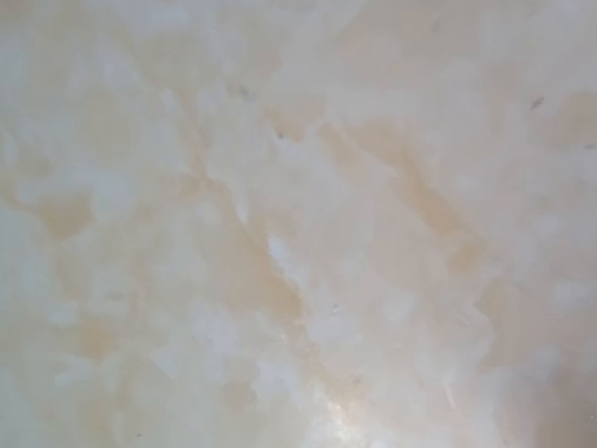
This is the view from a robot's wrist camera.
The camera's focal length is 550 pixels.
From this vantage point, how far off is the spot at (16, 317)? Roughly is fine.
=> around 21 cm
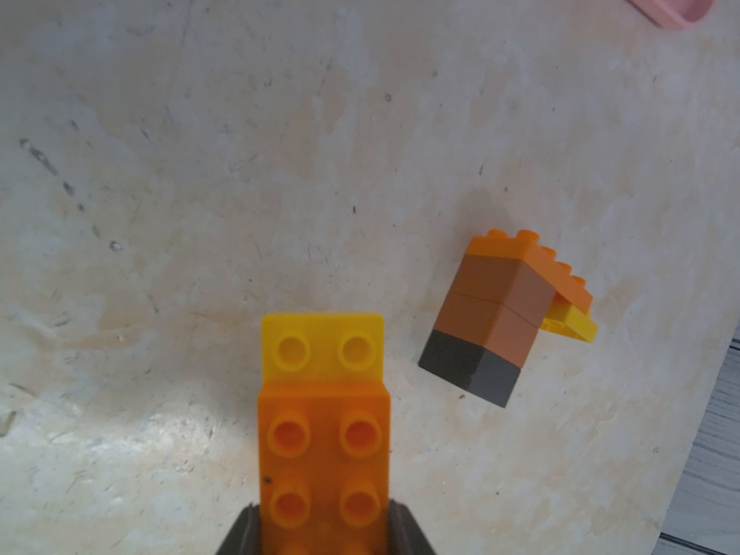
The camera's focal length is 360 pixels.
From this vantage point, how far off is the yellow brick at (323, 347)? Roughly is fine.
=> around 8 cm
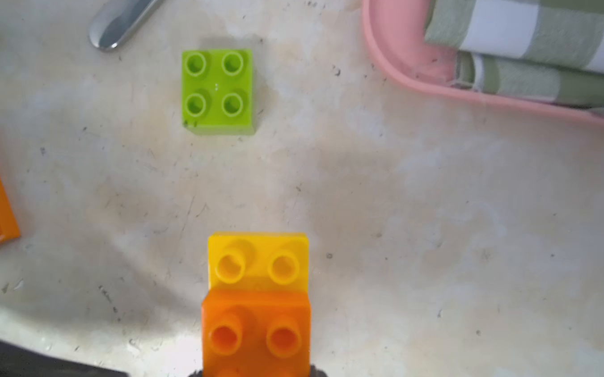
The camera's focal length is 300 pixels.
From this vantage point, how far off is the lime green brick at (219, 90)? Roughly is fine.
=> around 13 cm
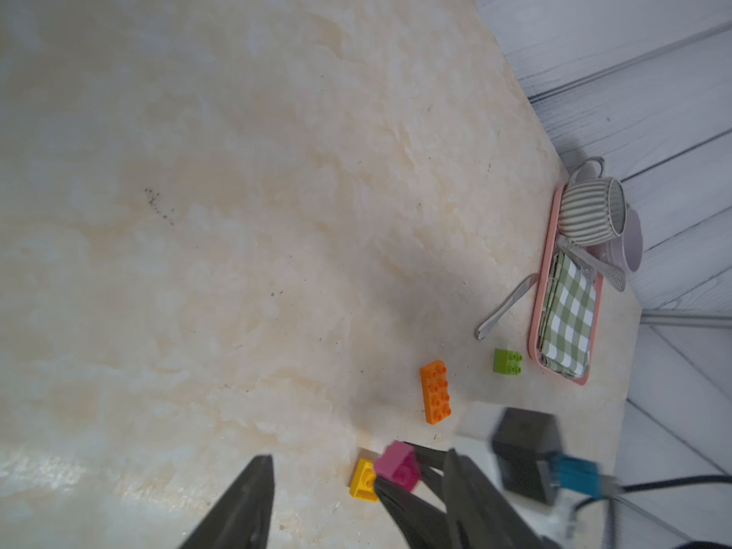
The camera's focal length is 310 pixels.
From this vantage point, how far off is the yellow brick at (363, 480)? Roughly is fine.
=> around 29 cm
